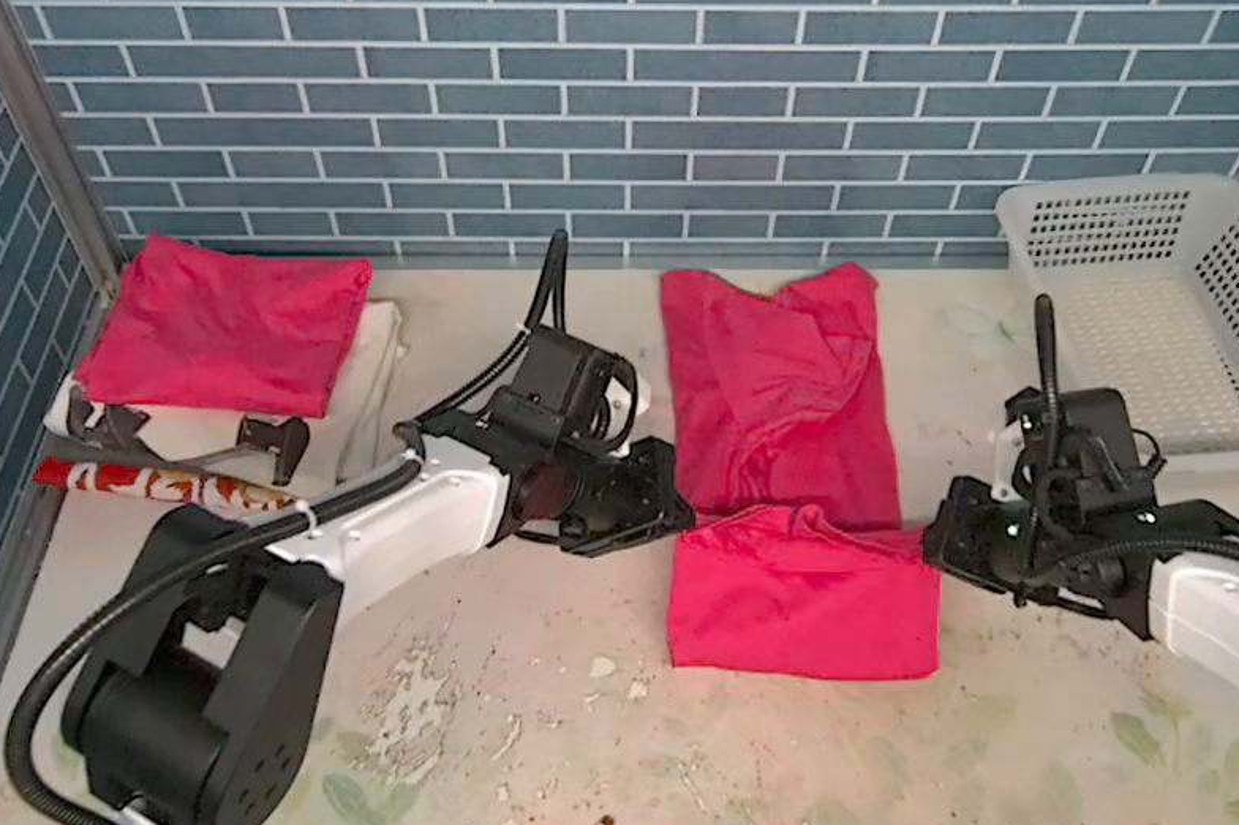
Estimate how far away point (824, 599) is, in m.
0.919
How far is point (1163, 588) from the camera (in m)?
0.620
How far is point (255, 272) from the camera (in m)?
1.114
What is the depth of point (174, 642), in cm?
55.6
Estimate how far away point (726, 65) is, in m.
1.079
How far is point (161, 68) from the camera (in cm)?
108.0
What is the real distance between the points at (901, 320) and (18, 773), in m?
0.948
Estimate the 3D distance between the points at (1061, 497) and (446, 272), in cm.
72.5
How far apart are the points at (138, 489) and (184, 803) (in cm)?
59.7
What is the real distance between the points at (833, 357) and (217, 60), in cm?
64.4
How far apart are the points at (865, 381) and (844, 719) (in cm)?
33.8
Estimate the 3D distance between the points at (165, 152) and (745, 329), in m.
0.603
